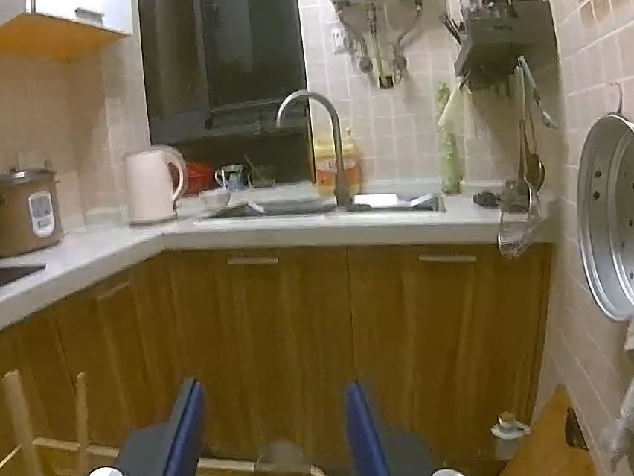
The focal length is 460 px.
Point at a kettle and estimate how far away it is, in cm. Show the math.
Location: (153, 197)
Edges: (126, 186), (187, 182)
Span in pixels = √((187 − 126)² + (186 − 182)²) = 61 px
Physical span ≈ 19.6 cm
Depth = focal length × physical span / span in pixels = 460 × 19.6 / 61 = 147.8 cm
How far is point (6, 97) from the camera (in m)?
1.281
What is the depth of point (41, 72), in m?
1.419
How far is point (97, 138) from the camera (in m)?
1.600
